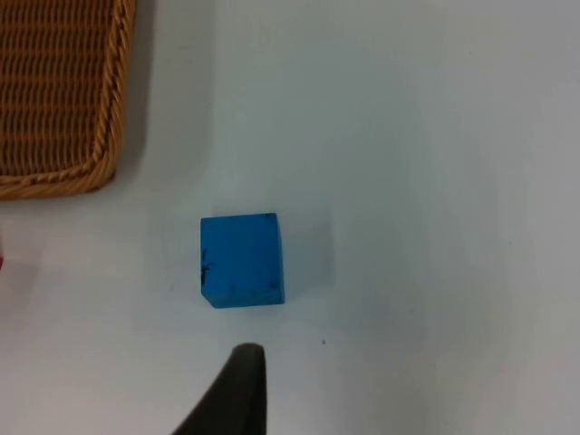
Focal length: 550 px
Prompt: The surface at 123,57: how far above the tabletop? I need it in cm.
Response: 6.1

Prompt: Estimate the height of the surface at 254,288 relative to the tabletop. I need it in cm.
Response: 4.8

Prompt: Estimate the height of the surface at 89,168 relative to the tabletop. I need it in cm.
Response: 6.5

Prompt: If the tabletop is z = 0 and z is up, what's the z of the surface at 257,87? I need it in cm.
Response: 0.0

